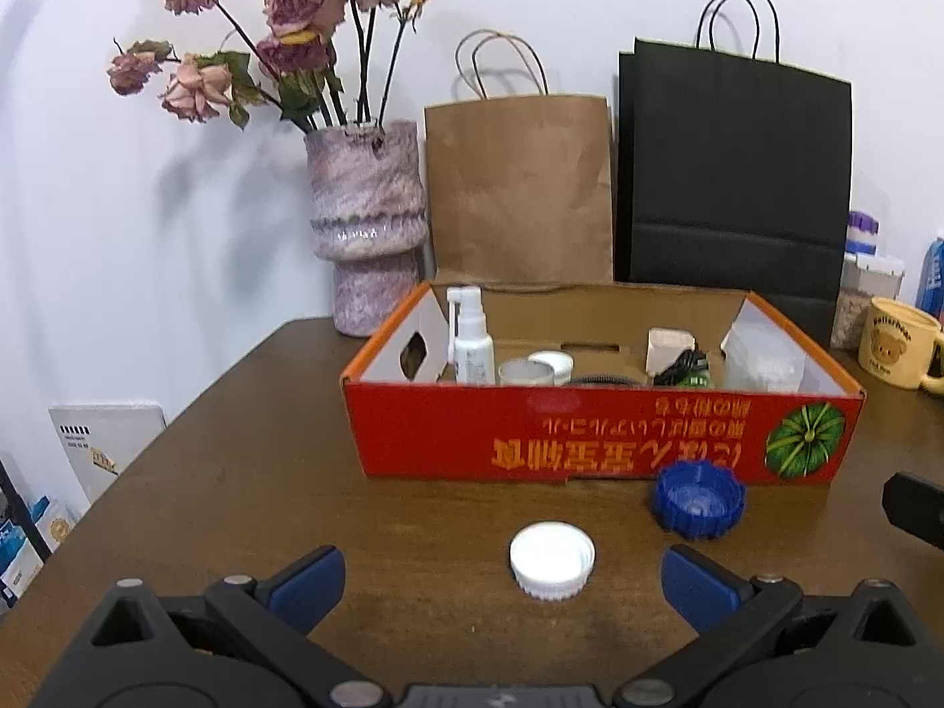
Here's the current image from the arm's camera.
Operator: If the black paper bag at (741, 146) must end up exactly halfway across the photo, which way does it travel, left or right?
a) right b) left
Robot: b) left
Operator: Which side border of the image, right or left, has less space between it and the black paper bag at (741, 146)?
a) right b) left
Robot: a) right
